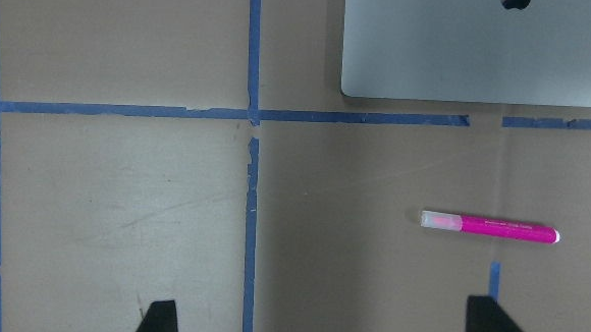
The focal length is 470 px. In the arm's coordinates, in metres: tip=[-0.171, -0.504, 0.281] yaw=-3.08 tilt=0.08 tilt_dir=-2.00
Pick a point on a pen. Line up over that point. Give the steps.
Pen: pixel (488, 226)
Spot straight below the gripper: (285, 187)
Error right in the image ≈ 0.194 m
Error up in the image ≈ -0.041 m
Image right, in the arm's axes = (cos(yaw), sin(yaw)) = (cos(-3.08), sin(-3.08)) = (-0.998, -0.062)
Image up, in the arm's axes = (-sin(yaw), cos(yaw)) = (0.062, -0.998)
Move = error right × image right + error up × image up = 0.194 × (-0.998, -0.062) + (-0.041) × (0.062, -0.998) = (-0.196, 0.029) m
Target = tip + move = (-0.171, -0.504) + (-0.196, 0.029) = (-0.367, -0.475) m
Length of the move = √((-0.196)² + 0.029²) = 0.198 m
Lined up already (within 0.02 m)? 0.198 ≥ 0.02, so no
